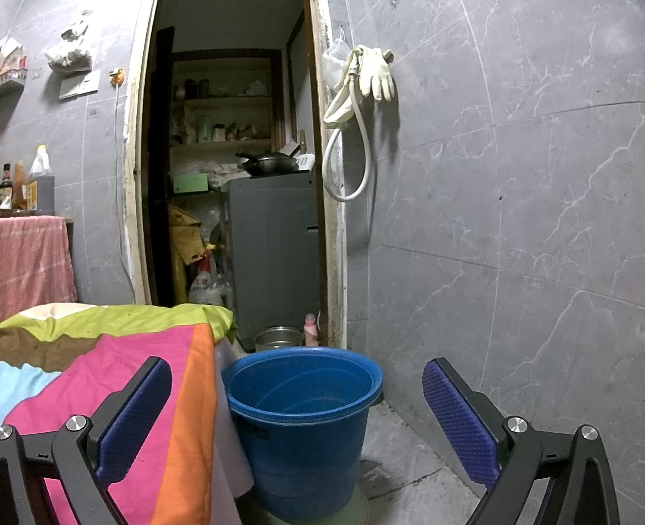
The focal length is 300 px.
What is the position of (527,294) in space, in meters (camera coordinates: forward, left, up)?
(0.477, -0.393, -0.058)

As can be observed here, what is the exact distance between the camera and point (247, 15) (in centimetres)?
150.9

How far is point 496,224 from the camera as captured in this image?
54.4 cm

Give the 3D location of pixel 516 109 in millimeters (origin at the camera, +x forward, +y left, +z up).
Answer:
(435, -380, 291)

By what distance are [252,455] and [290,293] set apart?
1.064m

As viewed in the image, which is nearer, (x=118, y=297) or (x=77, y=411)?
(x=77, y=411)

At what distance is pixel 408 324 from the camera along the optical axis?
0.886m

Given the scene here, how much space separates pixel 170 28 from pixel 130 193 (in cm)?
145.4

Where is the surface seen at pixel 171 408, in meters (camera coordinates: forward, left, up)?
(0.249, 0.148, -0.147)

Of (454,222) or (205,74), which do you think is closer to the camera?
(454,222)

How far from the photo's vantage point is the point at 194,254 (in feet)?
5.914

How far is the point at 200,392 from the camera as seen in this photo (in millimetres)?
293

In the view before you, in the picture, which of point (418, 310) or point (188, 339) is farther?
point (418, 310)

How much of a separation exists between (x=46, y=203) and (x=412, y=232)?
1.108 meters

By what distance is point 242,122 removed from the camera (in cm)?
209.0

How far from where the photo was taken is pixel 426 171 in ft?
2.452

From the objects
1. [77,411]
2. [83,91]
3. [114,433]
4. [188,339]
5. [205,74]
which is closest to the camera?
[114,433]

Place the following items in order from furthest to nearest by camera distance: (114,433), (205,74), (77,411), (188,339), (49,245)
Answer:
(205,74), (49,245), (188,339), (77,411), (114,433)

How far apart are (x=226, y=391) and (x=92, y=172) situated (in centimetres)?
87.1

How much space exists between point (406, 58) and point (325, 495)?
3.501 ft

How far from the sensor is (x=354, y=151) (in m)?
1.035

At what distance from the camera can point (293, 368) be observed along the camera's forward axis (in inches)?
23.02
